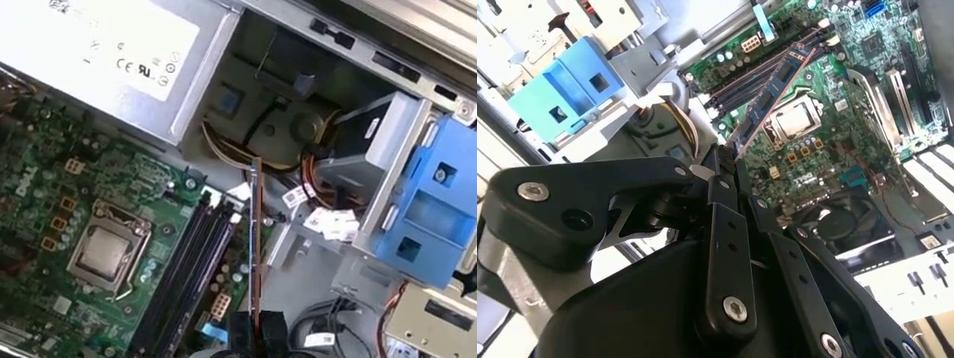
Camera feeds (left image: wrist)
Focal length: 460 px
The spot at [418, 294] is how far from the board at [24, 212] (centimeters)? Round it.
I'd say 30 cm.
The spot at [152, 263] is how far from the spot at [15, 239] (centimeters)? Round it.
I'd say 12 cm.
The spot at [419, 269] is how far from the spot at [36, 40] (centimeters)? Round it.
I'd say 23 cm.
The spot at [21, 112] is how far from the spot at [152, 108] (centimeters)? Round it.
I'd say 18 cm.
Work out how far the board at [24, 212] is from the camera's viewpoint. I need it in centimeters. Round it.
36 cm.
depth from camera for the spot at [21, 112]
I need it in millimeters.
359 mm or so.
